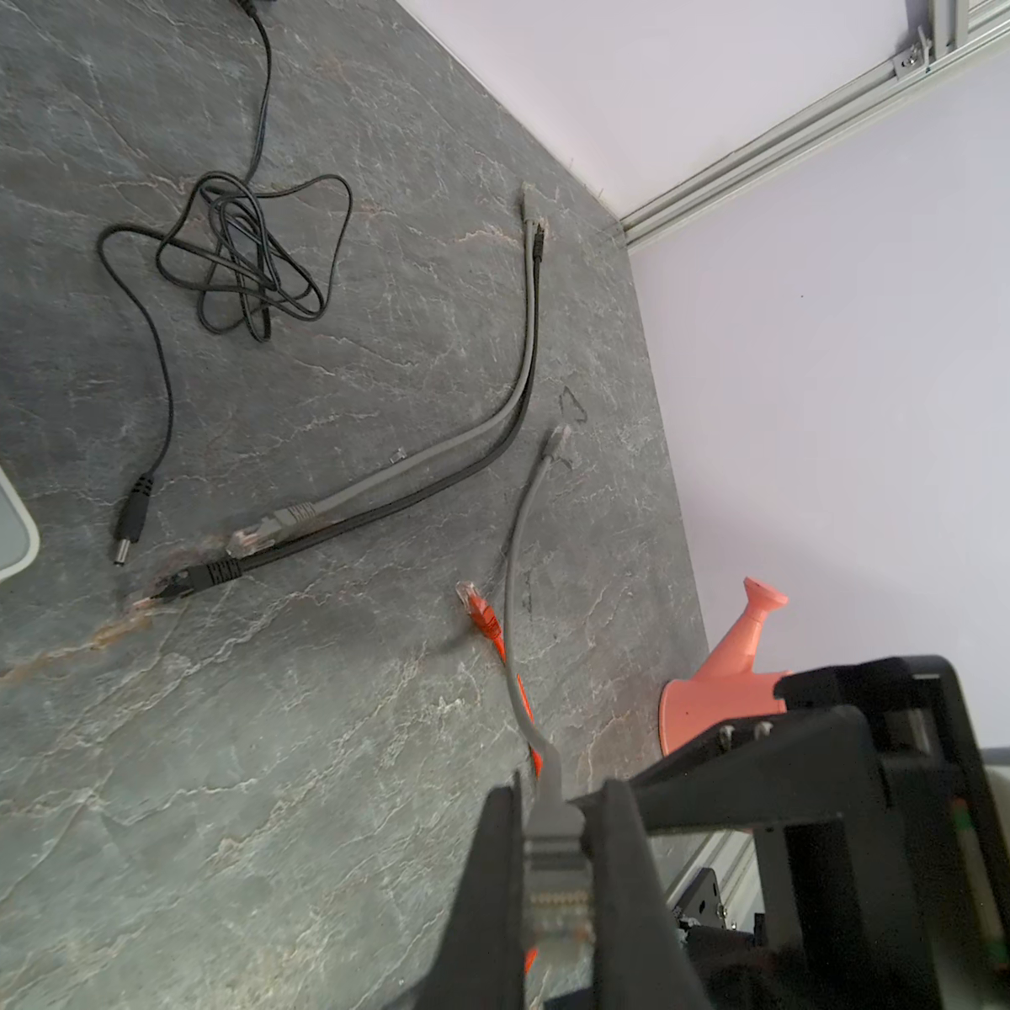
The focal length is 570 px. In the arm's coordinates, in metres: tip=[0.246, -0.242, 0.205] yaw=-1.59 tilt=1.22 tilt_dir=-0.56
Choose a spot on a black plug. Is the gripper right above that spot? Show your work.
Black plug: at (133, 517)
Where the gripper would land: (80, 822)
Gap right in the picture ≈ -0.016 m (measured parallel to the ground, though from here the point appears right of the landing spot)
Gap up in the picture ≈ 0.098 m
Picture right, in the arm's axes = (cos(yaw), sin(yaw)) = (cos(-1.59), sin(-1.59)) = (-0.019, -1.000)
Picture up, in the arm's axes = (-sin(yaw), cos(yaw)) = (1.000, -0.019)
Move = gap right × picture right + gap up × picture up = -0.016 × (-0.019, -1.000) + 0.098 × (1.000, -0.019) = (0.098, 0.014) m
Target = tip + move = (0.246, -0.242) + (0.098, 0.014) = (0.344, -0.228) m
Length of the move = √(0.098² + 0.014²) = 0.099 m
Lined up (within 0.02 m)? 0.099 ≥ 0.02, so no
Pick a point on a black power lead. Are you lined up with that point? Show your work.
Black power lead: at (273, 282)
Where the gripper would land: (80, 822)
Gap right in the picture ≈ 0.004 m
Gap up in the picture ≈ 0.219 m
Picture right, in the arm's axes = (cos(yaw), sin(yaw)) = (cos(-1.59), sin(-1.59)) = (-0.019, -1.000)
Picture up, in the arm's axes = (-sin(yaw), cos(yaw)) = (1.000, -0.019)
Move = gap right × picture right + gap up × picture up = 0.004 × (-0.019, -1.000) + 0.219 × (1.000, -0.019) = (0.219, -0.008) m
Target = tip + move = (0.246, -0.242) + (0.219, -0.008) = (0.465, -0.250) m
Length of the move = √(0.219² + (-0.008)²) = 0.219 m
Lined up (within 0.02 m)? 0.219 ≥ 0.02, so no
